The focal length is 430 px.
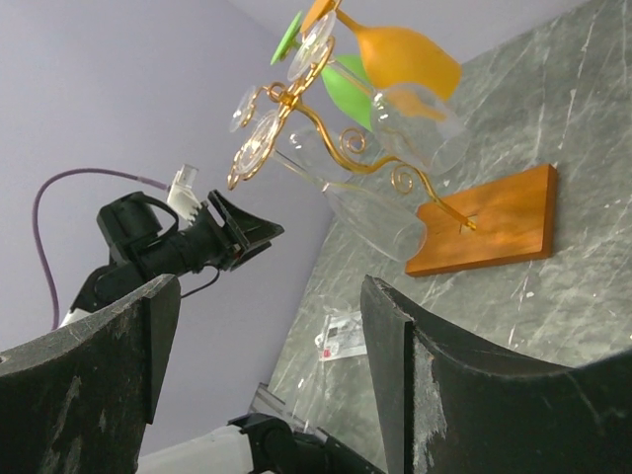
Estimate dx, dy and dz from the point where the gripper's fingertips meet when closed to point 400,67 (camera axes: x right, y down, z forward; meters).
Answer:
(0.103, -0.194, 0.301)

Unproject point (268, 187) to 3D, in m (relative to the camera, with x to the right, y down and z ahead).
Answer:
(-0.105, -0.108, 0.927)

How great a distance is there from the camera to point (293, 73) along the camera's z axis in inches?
14.84

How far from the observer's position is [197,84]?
2.829 ft

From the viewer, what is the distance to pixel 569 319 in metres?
0.452

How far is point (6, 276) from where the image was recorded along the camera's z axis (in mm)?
695

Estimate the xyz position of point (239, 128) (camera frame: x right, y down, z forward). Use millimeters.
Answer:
(-164, -230, 901)

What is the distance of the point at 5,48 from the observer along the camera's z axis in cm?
70.5

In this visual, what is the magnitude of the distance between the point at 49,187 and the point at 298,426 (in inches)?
23.96

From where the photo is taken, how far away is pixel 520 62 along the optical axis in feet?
2.259

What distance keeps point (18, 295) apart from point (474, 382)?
0.838 meters

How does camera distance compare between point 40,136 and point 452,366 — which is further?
point 40,136

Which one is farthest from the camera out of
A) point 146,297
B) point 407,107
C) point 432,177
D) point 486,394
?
point 432,177

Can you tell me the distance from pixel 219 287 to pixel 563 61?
69.1cm

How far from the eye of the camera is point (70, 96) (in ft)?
2.463

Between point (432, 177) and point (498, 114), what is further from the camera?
point (432, 177)

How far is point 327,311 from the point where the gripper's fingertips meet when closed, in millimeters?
690

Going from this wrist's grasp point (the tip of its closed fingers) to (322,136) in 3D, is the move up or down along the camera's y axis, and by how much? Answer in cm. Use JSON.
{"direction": "up", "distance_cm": 13.2}

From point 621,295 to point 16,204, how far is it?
865mm

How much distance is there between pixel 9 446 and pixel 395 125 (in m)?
0.402

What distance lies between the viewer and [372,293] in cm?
12.9

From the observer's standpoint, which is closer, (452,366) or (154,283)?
(452,366)

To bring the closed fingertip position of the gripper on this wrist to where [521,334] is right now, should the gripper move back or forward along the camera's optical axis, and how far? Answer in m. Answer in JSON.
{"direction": "forward", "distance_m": 0.336}

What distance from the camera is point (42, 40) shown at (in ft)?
2.404

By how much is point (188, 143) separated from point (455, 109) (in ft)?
1.683

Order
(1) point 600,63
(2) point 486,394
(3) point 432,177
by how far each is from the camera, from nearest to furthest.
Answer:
1. (2) point 486,394
2. (1) point 600,63
3. (3) point 432,177

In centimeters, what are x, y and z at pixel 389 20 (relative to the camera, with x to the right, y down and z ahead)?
(13.5, -40.2, 80.0)
